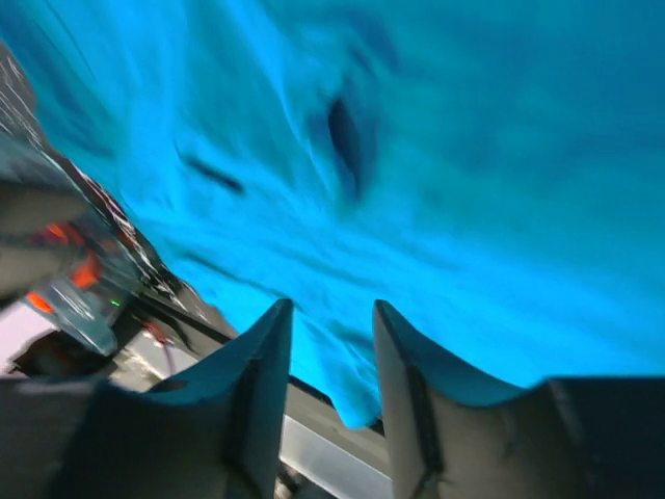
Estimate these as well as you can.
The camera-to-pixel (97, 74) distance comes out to 204 mm.
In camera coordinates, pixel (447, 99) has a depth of 113 mm.
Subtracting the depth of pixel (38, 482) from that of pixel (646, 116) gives 62 mm.
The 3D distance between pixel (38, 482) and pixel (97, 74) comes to 228 mm.
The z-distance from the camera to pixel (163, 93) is 173 mm.
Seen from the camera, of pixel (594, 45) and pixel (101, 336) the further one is pixel (101, 336).
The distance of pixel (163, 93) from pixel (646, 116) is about 170 mm.
